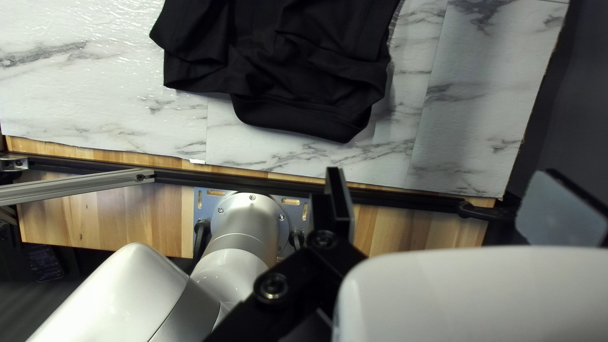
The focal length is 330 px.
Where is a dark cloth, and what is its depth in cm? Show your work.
Pixel: (288, 53)
Edge pixels: (164, 71), (385, 71)
Size in the image = 385 - 164 = 221 px
Actual size ≈ 29.3 cm
Depth = focal length × actual size / size in the image = 330 × 29.3 / 221 = 43.8 cm
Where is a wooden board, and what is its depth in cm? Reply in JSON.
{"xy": [144, 214], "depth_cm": 54.4}
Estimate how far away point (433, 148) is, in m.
0.50
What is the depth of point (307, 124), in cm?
45.5
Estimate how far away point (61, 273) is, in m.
0.79
